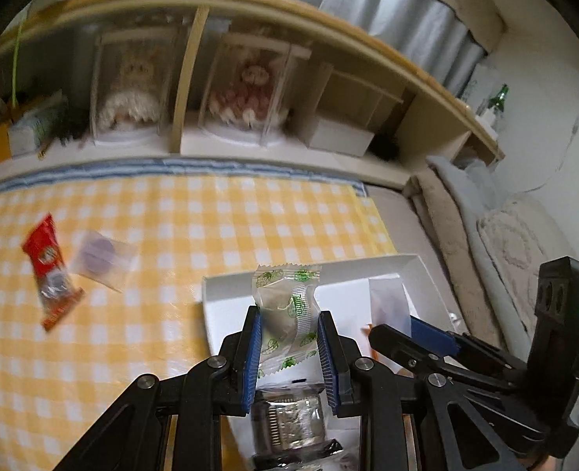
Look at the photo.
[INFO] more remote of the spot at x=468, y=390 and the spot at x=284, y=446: the spot at x=284, y=446
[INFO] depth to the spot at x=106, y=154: 31.8 centimeters
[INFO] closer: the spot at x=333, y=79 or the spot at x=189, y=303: the spot at x=189, y=303
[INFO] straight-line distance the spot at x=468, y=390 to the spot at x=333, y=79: 57.8 centimeters
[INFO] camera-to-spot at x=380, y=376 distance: 7.0 centimeters
